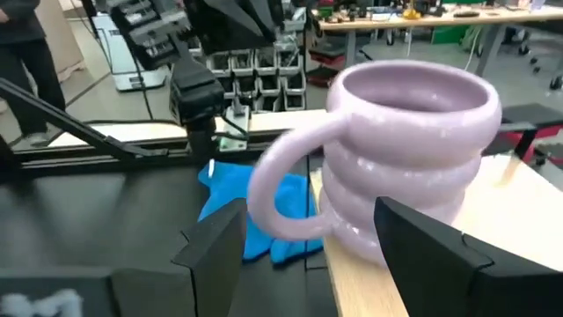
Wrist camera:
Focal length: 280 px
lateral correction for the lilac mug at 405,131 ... 4 centimeters to the right
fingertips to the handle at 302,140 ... 3 centimeters
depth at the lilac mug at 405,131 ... 12 centimeters
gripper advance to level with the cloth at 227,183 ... 31 centimeters
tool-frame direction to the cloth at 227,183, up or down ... down
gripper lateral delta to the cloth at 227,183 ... 10 centimeters to the left
